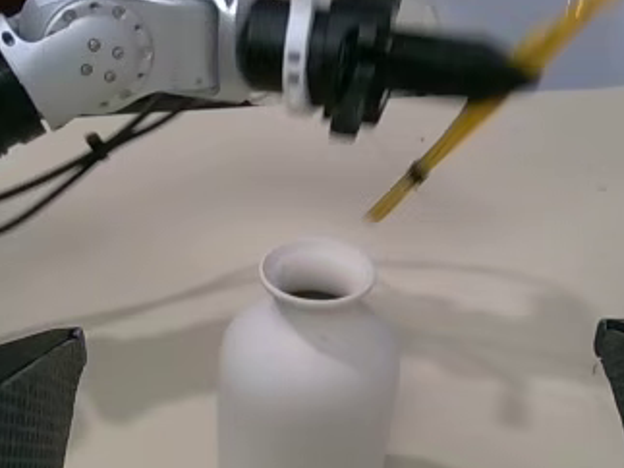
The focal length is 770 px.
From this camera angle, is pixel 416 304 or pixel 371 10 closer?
pixel 371 10

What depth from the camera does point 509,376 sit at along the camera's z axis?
44.8cm

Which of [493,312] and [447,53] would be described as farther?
[493,312]

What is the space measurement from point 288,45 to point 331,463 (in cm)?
18.3

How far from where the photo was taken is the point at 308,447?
0.963 feet

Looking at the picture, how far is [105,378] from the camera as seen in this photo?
41.6 cm

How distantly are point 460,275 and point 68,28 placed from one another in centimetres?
30.8

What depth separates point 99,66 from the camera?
35.2 centimetres

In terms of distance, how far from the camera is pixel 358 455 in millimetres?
302

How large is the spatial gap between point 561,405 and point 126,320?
10.26 inches

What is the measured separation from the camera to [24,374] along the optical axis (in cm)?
7.9

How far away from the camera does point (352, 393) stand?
286 millimetres

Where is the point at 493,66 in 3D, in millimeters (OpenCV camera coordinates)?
(80, -74, 344)

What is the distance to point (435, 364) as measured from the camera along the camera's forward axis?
45.1cm

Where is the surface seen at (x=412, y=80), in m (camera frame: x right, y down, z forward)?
(0.045, -0.069, 0.350)

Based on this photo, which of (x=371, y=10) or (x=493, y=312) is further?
(x=493, y=312)

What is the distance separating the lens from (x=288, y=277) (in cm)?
30.4

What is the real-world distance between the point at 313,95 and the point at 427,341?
0.184 m

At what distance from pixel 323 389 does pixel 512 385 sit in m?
0.196

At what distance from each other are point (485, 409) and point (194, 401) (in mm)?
162

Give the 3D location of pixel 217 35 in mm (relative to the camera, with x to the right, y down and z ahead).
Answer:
(-45, -93, 365)
